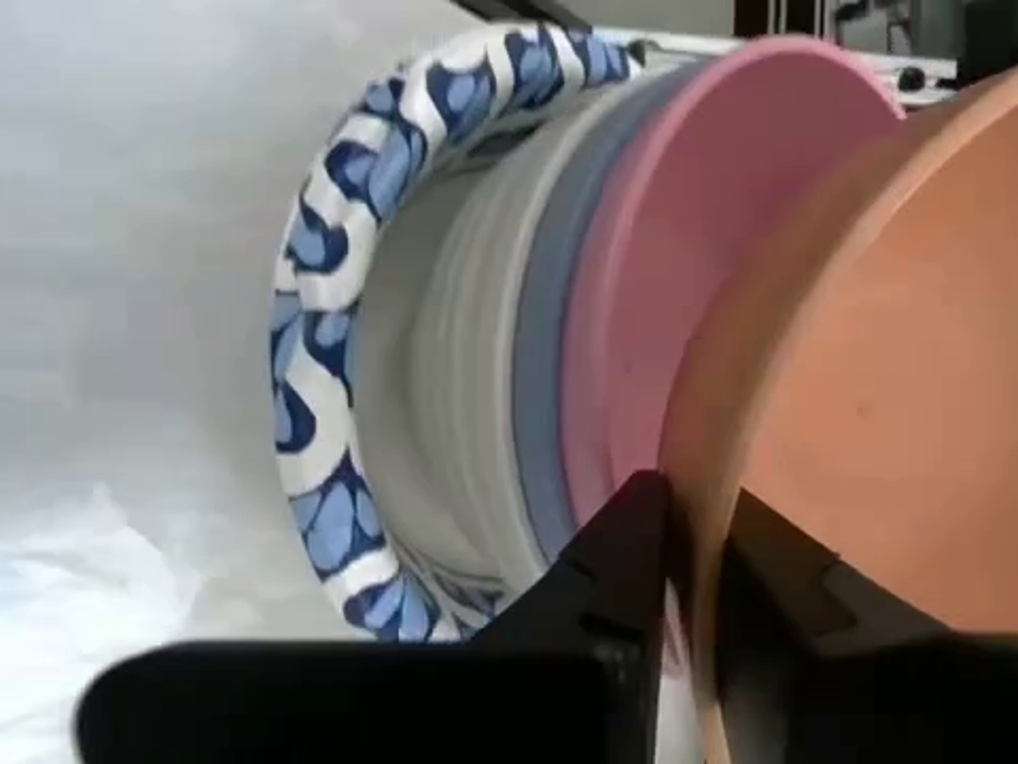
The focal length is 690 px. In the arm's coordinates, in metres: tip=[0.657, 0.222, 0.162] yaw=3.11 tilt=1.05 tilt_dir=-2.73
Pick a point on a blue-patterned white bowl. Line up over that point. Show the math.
Blue-patterned white bowl: pixel (467, 98)
Spot straight below the gripper: (247, 461)
Error right in the image ≈ 0.007 m
Error up in the image ≈ 0.080 m
Image right, in the arm's axes = (cos(yaw), sin(yaw)) = (cos(3.11), sin(3.11)) = (-1.000, 0.032)
Image up, in the arm's axes = (-sin(yaw), cos(yaw)) = (-0.032, -1.000)
Move = error right × image right + error up × image up = 0.007 × (-1.000, 0.032) + 0.080 × (-0.032, -1.000) = (-0.010, -0.080) m
Target = tip + move = (0.657, 0.222) + (-0.010, -0.080) = (0.647, 0.142) m
Length of the move = √((-0.010)² + (-0.080)²) = 0.081 m
Lined up already (within 0.02 m)? 0.081 ≥ 0.02, so no
